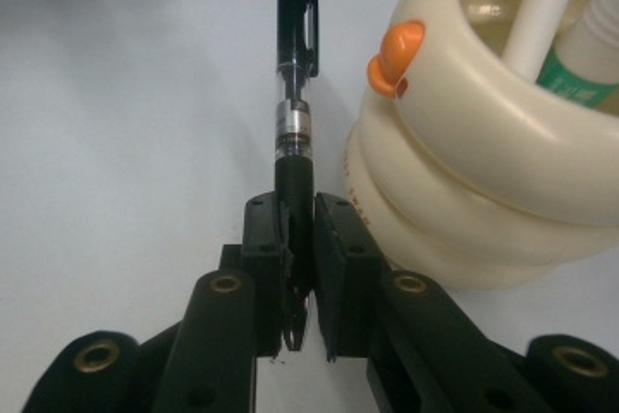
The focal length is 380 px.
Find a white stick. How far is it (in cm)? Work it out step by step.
Pixel: (530, 33)
Edge pixels: (513, 26), (551, 42)
Span in the image = √((551 − 513)² + (42 − 26)²) = 41 px
True span ≈ 1.2 cm
Distance from the camera = focal length × true span ÷ span in the image = 380 × 1.2 ÷ 41 = 11.1 cm
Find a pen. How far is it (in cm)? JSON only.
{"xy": [294, 104], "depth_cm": 12.6}
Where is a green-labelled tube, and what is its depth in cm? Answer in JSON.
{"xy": [592, 59], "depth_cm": 11.7}
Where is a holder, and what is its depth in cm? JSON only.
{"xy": [497, 172], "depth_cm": 9.3}
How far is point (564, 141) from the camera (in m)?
0.084
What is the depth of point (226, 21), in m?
0.245
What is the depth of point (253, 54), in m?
0.231
